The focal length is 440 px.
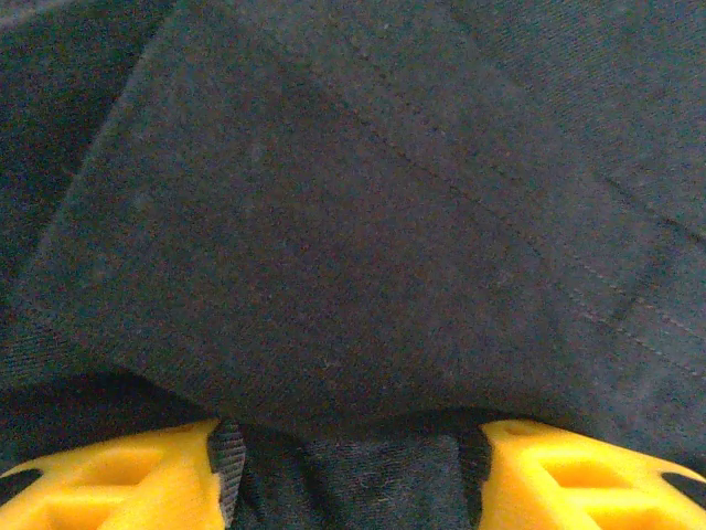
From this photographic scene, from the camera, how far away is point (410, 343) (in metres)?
0.082

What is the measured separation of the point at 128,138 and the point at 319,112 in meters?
0.032

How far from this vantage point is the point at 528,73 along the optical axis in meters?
0.090

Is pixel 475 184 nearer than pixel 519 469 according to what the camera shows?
No

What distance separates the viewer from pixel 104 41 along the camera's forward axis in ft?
0.241

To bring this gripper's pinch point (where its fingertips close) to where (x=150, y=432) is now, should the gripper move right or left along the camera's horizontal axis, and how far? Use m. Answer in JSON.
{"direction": "left", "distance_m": 0.036}

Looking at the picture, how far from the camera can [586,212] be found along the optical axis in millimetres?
97

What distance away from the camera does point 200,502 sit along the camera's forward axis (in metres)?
0.073

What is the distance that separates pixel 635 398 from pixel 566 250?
41mm

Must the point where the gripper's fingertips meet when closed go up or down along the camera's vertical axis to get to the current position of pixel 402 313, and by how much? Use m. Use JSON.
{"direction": "up", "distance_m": 0.026}

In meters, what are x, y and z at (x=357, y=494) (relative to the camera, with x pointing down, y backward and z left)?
(0.050, -0.097, -0.003)

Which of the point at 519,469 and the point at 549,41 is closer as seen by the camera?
the point at 519,469

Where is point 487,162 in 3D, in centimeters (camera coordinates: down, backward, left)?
(-2.2, -8.9, -2.9)

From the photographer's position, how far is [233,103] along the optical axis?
7.3 centimetres

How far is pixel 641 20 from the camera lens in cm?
9.2

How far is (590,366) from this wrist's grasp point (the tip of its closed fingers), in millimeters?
57

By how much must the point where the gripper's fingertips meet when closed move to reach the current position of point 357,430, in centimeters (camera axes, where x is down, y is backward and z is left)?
(-0.2, 0.8, -0.2)

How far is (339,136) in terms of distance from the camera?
3.12 inches

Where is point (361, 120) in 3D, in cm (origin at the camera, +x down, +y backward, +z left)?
(-2.7, -8.0, -0.3)

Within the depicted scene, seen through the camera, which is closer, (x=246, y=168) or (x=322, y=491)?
(x=246, y=168)

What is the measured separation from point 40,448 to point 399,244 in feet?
0.249

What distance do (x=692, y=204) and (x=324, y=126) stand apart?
87 millimetres

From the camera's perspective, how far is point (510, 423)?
0.268 ft

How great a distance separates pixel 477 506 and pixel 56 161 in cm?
10.0

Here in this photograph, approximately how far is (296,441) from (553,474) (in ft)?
0.162
